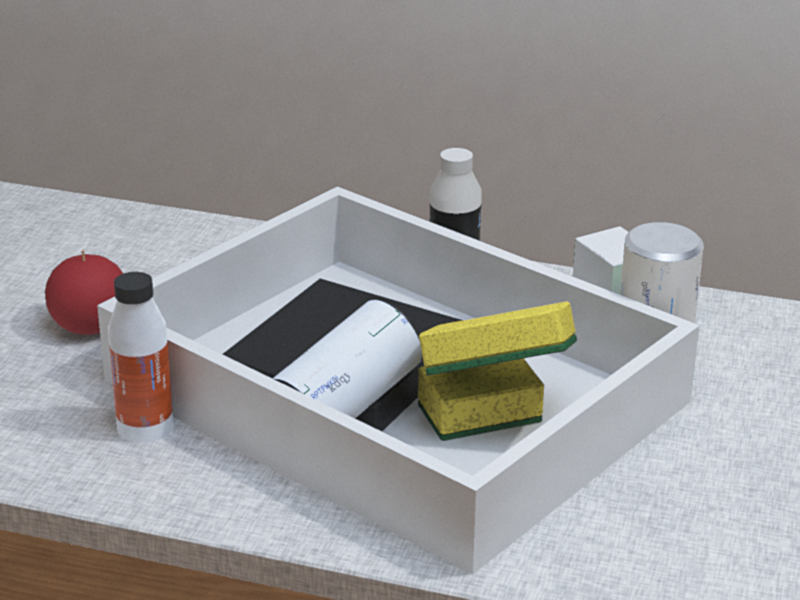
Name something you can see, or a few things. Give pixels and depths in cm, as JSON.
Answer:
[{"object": "bottle", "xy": [139, 361], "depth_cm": 130.5}, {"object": "can", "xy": [357, 359], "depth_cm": 130.9}]

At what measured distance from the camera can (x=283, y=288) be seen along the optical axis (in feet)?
5.09

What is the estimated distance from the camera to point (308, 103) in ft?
6.51

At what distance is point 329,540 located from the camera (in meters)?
1.23

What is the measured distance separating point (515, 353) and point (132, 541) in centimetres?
32.6

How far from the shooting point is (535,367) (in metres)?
1.44

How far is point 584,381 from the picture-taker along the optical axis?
1.42 m

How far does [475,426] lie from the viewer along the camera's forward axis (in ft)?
4.41

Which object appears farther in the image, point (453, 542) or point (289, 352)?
point (289, 352)

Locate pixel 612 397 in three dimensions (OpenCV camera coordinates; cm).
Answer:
(16.4, 7.5, 128.3)

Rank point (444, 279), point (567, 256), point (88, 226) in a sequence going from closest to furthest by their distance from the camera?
point (444, 279) < point (88, 226) < point (567, 256)

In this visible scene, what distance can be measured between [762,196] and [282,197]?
0.59m

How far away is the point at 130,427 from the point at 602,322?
407 millimetres

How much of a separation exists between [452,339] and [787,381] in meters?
0.32

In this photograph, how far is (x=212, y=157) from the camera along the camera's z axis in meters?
2.06

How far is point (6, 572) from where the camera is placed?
2.38m

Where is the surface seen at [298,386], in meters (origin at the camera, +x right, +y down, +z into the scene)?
(-0.079, 0.067, 1.286)

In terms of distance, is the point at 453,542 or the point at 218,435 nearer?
the point at 453,542
